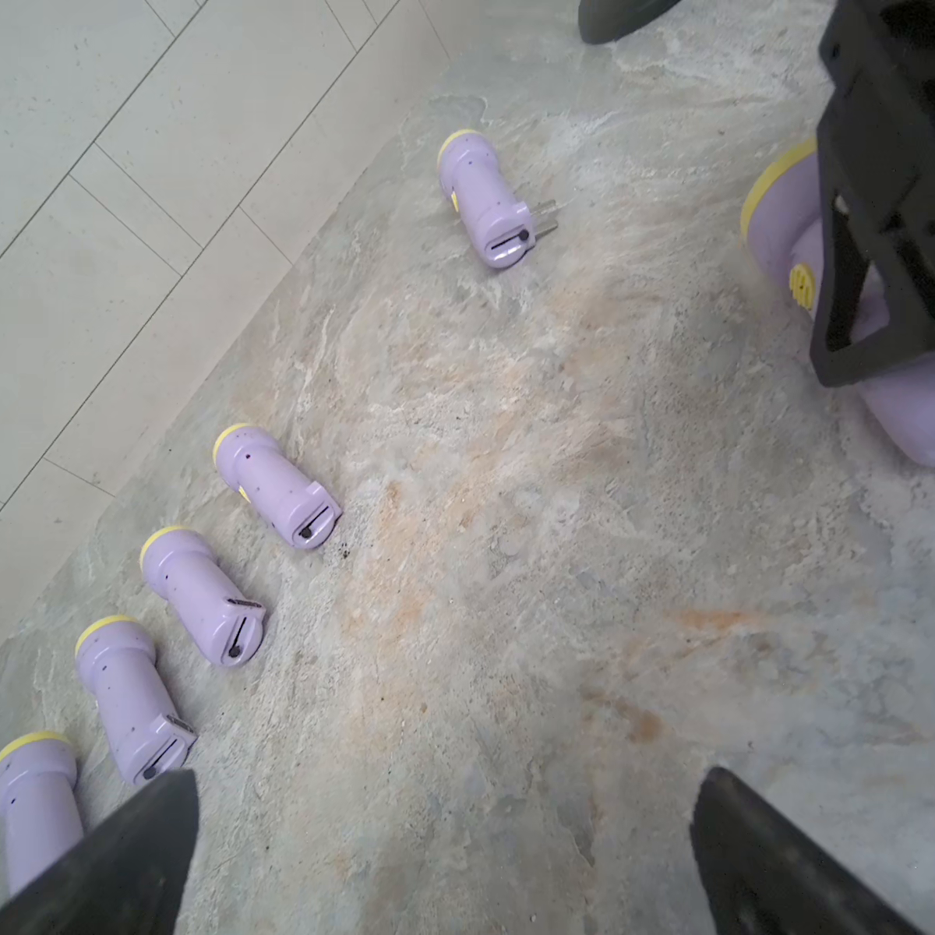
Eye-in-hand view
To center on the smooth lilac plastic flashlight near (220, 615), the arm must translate left.
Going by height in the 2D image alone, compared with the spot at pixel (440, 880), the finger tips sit higher.
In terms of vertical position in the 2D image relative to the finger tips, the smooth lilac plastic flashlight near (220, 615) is further up.
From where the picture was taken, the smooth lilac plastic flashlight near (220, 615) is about 30 centimeters away.
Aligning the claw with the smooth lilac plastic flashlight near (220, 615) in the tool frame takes 13 centimeters to the left and 10 centimeters down.
